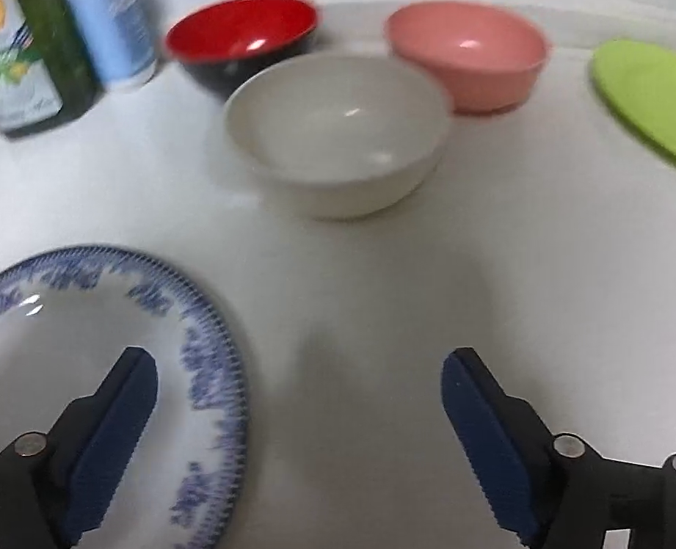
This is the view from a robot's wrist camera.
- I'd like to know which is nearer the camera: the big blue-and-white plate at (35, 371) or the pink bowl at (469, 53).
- the big blue-and-white plate
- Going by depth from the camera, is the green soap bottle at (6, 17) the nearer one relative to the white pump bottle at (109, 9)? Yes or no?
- yes
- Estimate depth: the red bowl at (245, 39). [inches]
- 13.4 in
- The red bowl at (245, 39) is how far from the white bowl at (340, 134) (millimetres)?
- 139 mm
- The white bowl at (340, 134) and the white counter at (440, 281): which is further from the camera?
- the white bowl
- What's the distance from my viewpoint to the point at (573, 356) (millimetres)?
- 202 mm
